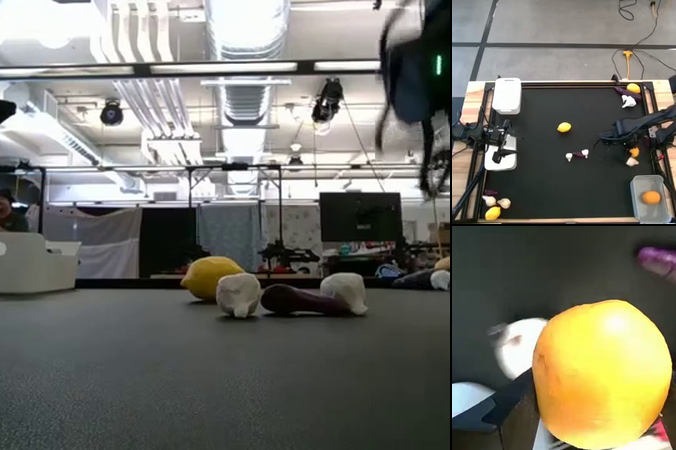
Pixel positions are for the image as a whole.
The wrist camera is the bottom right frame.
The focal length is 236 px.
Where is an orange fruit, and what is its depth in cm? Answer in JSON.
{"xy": [602, 373], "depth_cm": 7.3}
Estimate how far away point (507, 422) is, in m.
0.061
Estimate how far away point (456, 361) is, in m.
0.200
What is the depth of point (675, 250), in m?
0.150
